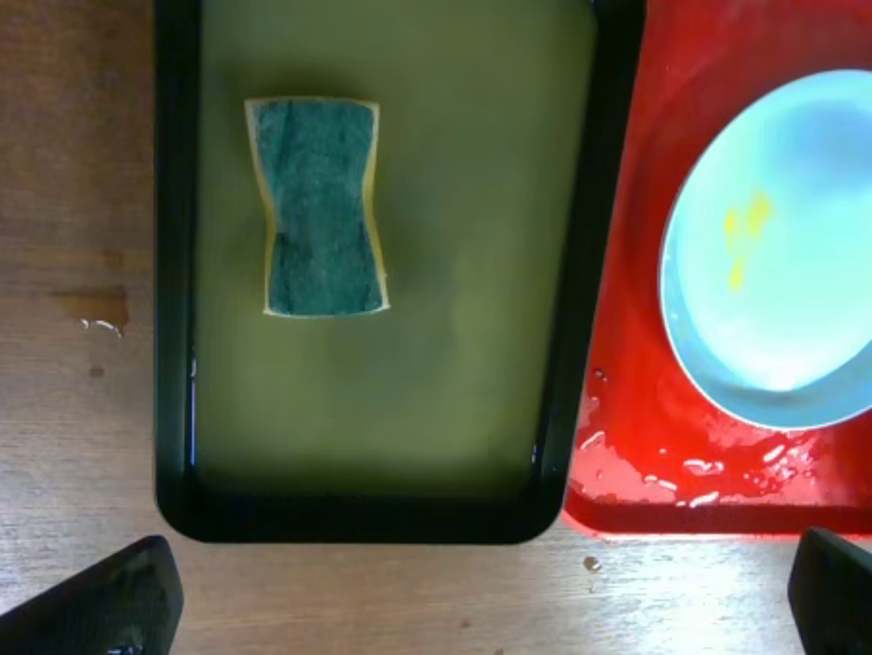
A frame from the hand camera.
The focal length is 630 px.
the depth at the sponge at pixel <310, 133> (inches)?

10.0in

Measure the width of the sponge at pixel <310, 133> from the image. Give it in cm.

4.4cm

